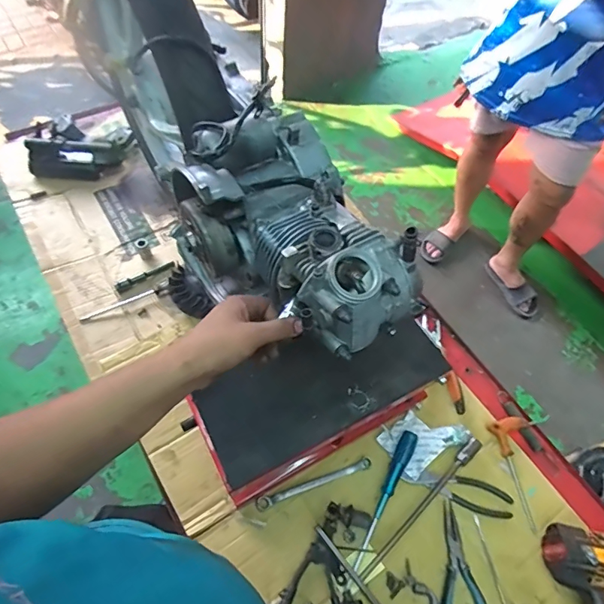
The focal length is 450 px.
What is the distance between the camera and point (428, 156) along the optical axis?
228.3 cm

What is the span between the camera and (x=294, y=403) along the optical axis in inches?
24.79

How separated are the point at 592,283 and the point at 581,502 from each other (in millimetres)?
1230

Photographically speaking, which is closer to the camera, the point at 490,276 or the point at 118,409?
the point at 118,409

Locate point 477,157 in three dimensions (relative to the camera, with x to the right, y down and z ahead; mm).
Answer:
(606, -500, 1559)

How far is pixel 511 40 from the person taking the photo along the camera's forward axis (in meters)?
1.159

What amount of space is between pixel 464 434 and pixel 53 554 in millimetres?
654

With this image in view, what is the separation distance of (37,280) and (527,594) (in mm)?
1797

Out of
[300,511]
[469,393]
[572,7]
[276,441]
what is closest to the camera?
[276,441]

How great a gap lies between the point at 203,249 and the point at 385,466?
0.451 metres

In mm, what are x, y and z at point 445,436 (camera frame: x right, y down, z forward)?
(240, 225, 751)

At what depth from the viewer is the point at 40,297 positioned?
1.700 metres

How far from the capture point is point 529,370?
1.690 m

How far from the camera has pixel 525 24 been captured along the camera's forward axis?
1.107 meters

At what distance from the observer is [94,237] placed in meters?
0.958

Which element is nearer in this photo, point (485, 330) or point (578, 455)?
point (578, 455)

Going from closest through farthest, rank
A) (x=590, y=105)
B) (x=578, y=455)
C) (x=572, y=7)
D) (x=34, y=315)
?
(x=572, y=7) → (x=590, y=105) → (x=578, y=455) → (x=34, y=315)

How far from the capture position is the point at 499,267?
70.16 inches

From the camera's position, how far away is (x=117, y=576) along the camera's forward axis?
10.99 inches

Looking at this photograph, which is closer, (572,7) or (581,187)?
(572,7)

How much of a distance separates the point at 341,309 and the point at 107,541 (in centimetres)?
26.8

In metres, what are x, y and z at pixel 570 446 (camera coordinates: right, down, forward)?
(0.897, 0.483, 1.506)

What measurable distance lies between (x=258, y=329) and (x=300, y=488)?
383mm
